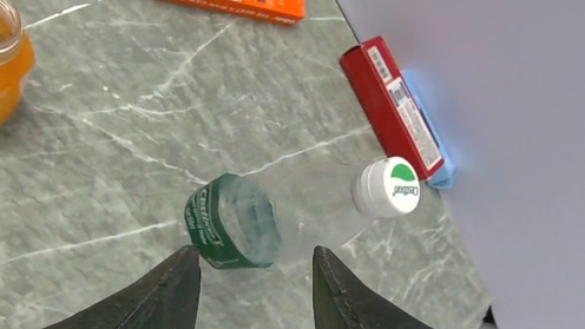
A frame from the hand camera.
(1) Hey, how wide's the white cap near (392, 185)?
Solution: Around 1.5 inches across.
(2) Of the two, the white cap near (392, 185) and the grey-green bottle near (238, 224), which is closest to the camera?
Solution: Going with the white cap.
